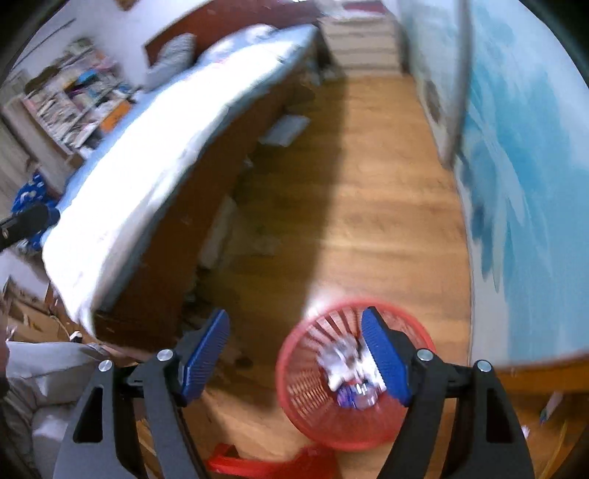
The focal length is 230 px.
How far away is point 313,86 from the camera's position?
4.014 feet

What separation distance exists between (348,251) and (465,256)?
1.275 ft

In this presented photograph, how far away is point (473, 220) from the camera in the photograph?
536 millimetres

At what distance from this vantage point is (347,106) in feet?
3.537

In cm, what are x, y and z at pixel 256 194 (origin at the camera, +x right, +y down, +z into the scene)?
(-16.0, -24.2, 91.9)

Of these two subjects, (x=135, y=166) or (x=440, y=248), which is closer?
(x=135, y=166)

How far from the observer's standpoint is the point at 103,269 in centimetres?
23.6

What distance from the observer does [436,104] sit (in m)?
0.682

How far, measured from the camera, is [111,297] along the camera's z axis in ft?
0.809

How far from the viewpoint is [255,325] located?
2.176 feet

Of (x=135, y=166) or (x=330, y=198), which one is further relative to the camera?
(x=330, y=198)

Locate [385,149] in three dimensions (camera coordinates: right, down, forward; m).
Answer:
(0.391, -0.440, 0.843)

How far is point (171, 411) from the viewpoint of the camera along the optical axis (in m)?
0.045

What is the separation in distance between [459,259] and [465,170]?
317mm

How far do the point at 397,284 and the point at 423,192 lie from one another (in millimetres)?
363

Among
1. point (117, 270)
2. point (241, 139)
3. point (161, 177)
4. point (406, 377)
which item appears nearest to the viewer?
point (406, 377)

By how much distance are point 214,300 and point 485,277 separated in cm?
85.2

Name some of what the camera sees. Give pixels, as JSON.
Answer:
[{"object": "red plastic mesh basket", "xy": [416, 328]}]
